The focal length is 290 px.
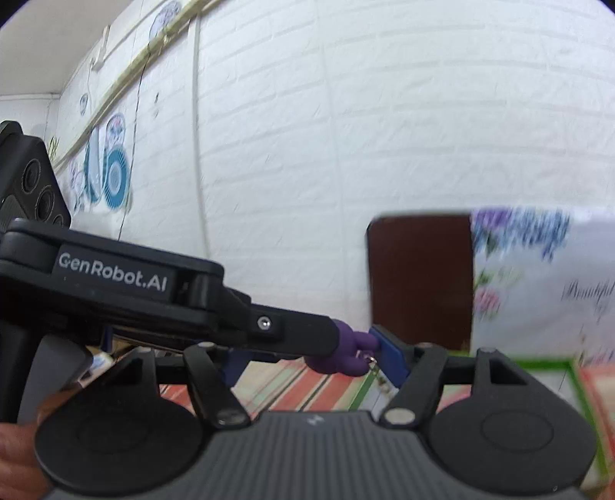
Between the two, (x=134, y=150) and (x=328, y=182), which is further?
(x=134, y=150)

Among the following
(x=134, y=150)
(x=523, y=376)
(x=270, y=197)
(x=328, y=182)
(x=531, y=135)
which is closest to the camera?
(x=523, y=376)

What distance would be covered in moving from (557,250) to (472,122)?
0.231 m

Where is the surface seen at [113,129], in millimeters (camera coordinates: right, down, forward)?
(-703, -476, 729)

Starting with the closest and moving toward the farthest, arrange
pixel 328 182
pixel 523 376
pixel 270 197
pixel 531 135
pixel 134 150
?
pixel 523 376, pixel 531 135, pixel 328 182, pixel 270 197, pixel 134 150

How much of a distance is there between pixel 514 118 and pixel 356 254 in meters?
0.353

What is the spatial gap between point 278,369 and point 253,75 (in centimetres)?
57.0

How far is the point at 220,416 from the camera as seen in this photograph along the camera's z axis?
0.181 ft

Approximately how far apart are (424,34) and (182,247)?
70.0 centimetres

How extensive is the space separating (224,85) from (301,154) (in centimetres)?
26.4

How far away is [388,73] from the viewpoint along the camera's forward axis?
1.246 feet

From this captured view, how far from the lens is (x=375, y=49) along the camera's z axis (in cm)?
37.6

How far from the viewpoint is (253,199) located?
543mm

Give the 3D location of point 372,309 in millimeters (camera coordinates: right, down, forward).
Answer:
(97, 74, 471)

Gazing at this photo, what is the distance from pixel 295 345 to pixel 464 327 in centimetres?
38.0

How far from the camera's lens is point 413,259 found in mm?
420

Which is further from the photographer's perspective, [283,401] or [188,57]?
[188,57]

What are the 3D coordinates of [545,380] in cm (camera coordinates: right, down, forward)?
(31.1, 15.6, 26.8)

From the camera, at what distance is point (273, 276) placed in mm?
562

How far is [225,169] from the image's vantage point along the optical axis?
21.90 inches

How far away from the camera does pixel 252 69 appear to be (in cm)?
47.6

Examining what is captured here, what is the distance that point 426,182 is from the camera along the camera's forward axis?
1.320ft
